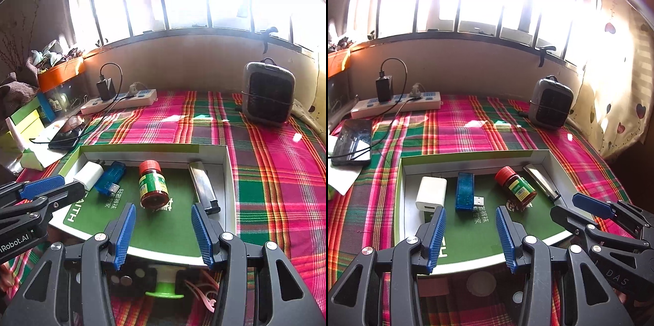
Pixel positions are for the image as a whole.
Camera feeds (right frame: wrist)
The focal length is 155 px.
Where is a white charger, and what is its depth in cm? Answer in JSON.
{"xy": [430, 194], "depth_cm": 17.5}
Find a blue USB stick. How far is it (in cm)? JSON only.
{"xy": [464, 192], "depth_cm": 18.9}
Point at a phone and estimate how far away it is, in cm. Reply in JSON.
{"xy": [353, 143], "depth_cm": 22.0}
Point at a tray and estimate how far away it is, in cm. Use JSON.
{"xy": [400, 191], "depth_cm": 16.9}
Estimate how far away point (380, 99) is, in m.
0.33
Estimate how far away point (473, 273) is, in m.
0.12
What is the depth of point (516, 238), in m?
0.08
